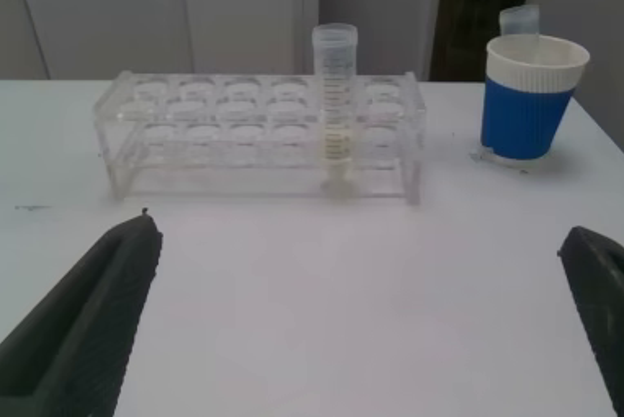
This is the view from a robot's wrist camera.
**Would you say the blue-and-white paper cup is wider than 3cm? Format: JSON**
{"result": true}

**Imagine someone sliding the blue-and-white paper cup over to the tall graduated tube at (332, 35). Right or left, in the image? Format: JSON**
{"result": "left"}

